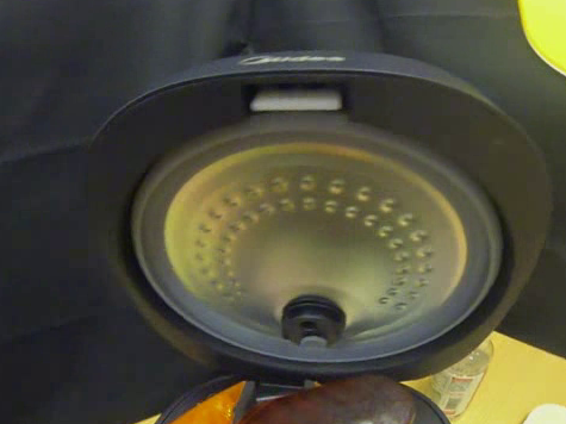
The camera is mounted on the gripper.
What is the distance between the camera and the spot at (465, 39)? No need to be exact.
About 54 cm
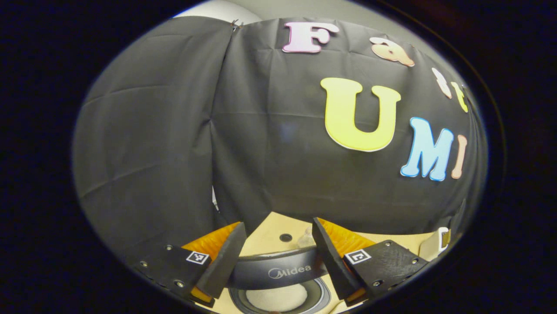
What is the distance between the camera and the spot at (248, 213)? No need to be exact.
About 77 cm
